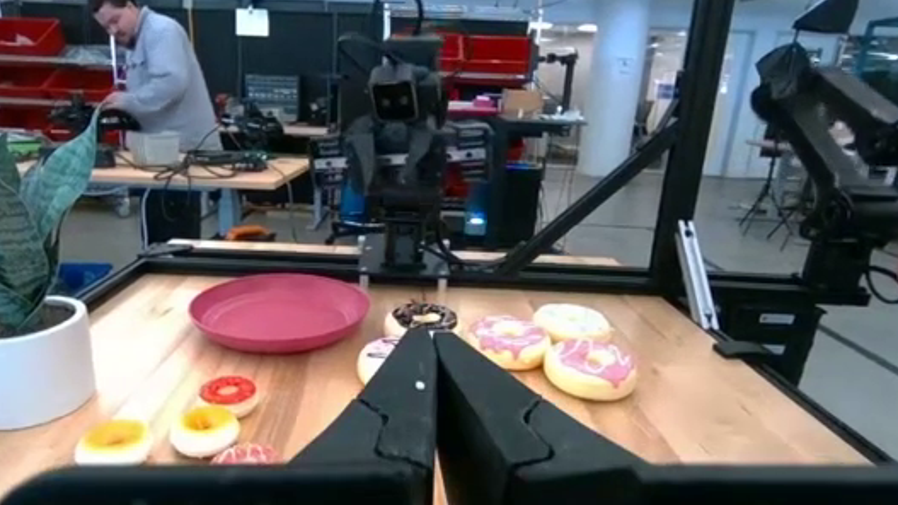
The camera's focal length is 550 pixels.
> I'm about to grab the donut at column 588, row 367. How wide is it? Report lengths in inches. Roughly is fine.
3 inches.
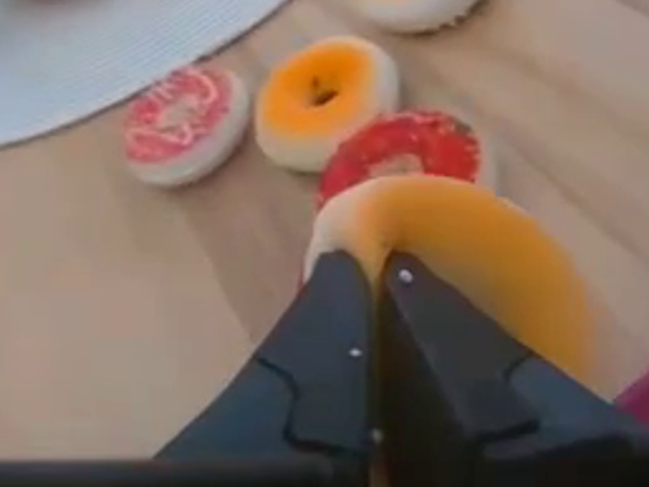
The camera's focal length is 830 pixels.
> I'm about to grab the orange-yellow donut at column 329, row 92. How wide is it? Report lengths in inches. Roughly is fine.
2 inches.
